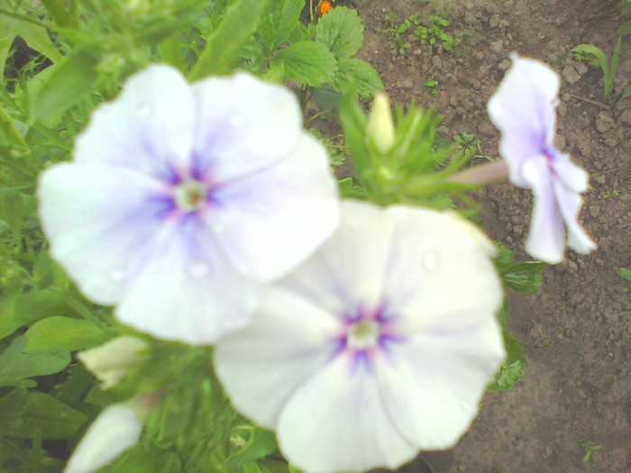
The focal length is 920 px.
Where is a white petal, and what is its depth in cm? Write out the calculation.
Location: (278, 212)
Opposite edges: (232, 259), (327, 163)
Span in pixels = √((327 − 232)² + (259 − 163)²) = 135 px
Physical span ≈ 1.4 cm
Depth = focal length × physical span ÷ span in pixels = 920 × 1.4 ÷ 135 = 9.5 cm
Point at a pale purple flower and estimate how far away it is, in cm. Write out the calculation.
Location: (187, 200)
Opposite edges: (60, 262), (315, 140)
Span in pixels = √((315 − 60)² + (262 − 140)²) = 283 px
Physical span ≈ 3.0 cm
Depth = focal length × physical span ÷ span in pixels = 920 × 3.0 ÷ 283 = 9.8 cm
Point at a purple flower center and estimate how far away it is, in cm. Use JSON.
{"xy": [366, 336], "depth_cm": 10.7}
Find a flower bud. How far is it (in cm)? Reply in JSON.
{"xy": [114, 359], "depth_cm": 10.5}
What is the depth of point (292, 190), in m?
0.098
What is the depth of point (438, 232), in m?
0.101
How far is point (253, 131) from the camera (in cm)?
10.1
